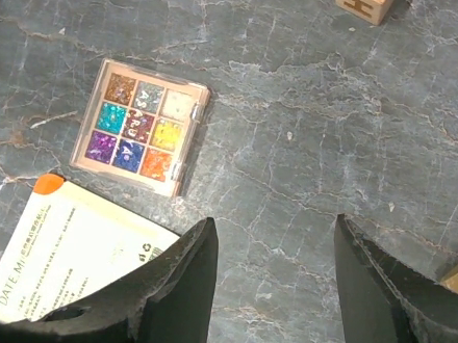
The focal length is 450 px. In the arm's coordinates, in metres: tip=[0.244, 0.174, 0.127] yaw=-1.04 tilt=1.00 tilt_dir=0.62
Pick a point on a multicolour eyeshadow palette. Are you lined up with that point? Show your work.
Multicolour eyeshadow palette: pixel (143, 119)
Spot straight below the gripper: (304, 226)
Error right in the image ~ -0.098 m
Error up in the image ~ 0.067 m
Image right, in the arm's axes = (cos(yaw), sin(yaw)) = (cos(-1.04), sin(-1.04)) = (0.506, -0.862)
Image up, in the arm's axes = (-sin(yaw), cos(yaw)) = (0.862, 0.506)
Move = error right * image right + error up * image up = -0.098 * (0.506, -0.862) + 0.067 * (0.862, 0.506) = (0.008, 0.118) m
Goal = tip + move = (0.244, 0.174) + (0.008, 0.118) = (0.252, 0.292) m
Distance to move = sqrt(0.008**2 + 0.118**2) = 0.118 m
Lined up (within 0.02 m)? 0.118 >= 0.02, so no
